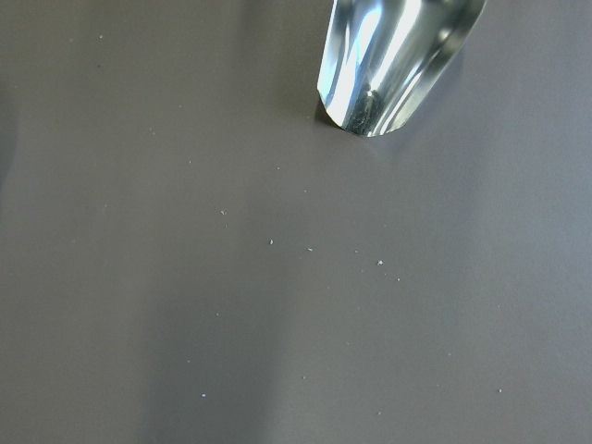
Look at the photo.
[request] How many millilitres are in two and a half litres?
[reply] 2,500 millilitres
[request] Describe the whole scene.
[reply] A plain, dark grey surface fills most of the view, with small pale specks scattered over it. A shiny, curved piece of metal comes in from the top edge, right of centre. Soft shadows fall across the surface, and a darker patch shows at the left edge.
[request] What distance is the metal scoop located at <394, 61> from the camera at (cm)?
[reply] Around 30.1 centimeters
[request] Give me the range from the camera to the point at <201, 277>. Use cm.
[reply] Around 31.7 centimeters
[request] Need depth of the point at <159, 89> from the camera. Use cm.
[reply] Around 32.8 centimeters
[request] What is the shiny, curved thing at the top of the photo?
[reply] A curved metal piece, like a scoop
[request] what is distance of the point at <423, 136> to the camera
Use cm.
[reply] Around 31.7 centimeters
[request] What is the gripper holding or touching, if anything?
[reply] Can't tell; no gripper fingers are clearly visible
